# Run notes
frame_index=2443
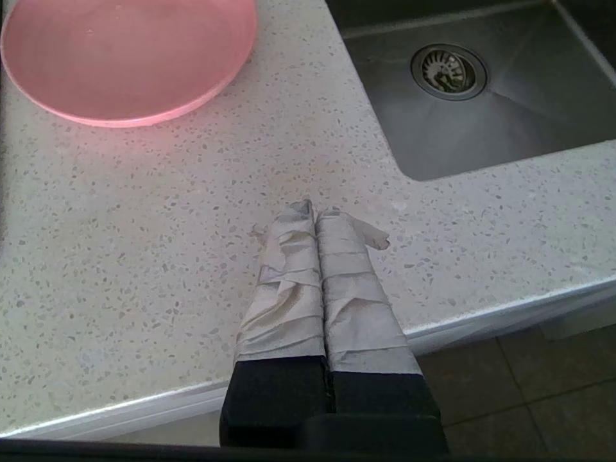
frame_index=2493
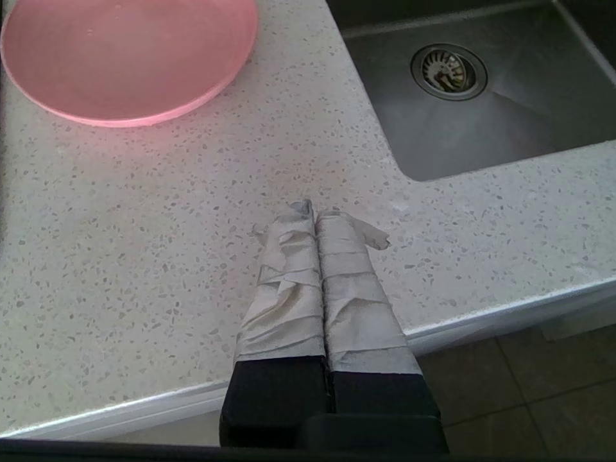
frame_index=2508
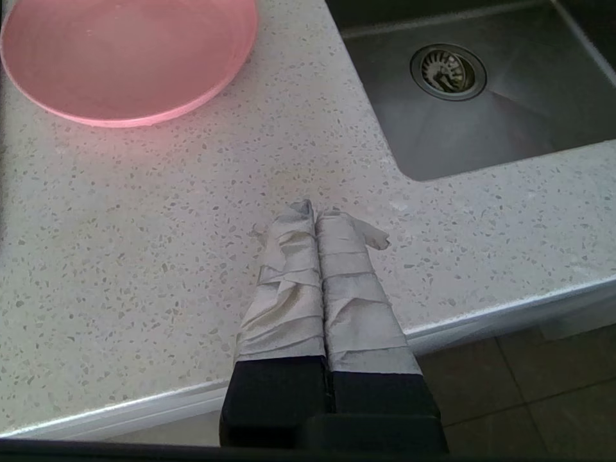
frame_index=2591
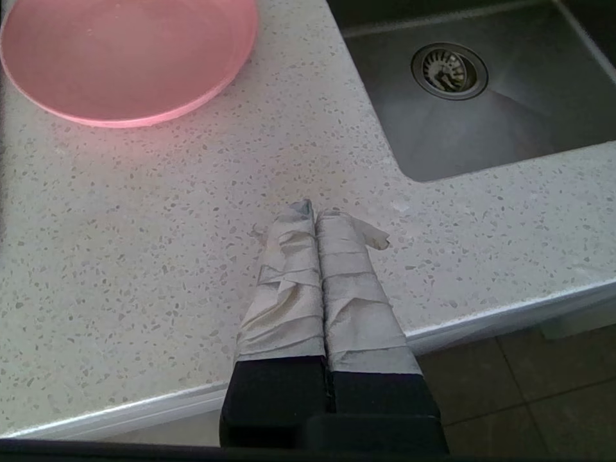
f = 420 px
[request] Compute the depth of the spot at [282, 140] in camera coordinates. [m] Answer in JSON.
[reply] {"estimate_m": 0.320}
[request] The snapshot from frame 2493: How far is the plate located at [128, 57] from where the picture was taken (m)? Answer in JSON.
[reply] {"estimate_m": 0.334}
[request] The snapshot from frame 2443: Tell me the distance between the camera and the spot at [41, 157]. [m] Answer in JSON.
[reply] {"estimate_m": 0.291}
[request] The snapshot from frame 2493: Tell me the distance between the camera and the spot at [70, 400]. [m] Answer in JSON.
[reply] {"estimate_m": 0.226}
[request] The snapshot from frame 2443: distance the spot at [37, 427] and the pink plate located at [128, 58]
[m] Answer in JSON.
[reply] {"estimate_m": 0.279}
